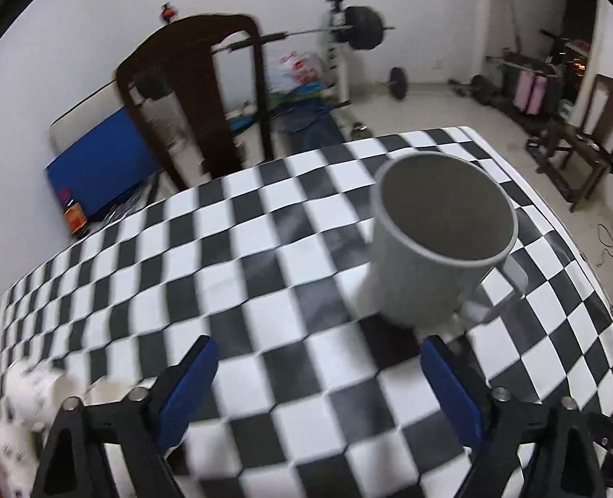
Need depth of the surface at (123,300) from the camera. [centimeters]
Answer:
Estimated at 22.8 cm.
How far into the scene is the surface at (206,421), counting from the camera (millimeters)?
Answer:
160 mm or so.
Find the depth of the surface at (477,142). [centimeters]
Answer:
That's 30.7 cm.
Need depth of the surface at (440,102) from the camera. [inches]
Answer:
Somewhere near 71.3 in.
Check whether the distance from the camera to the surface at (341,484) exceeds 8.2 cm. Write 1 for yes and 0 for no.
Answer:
1
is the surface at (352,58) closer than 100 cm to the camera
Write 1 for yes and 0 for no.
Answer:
0
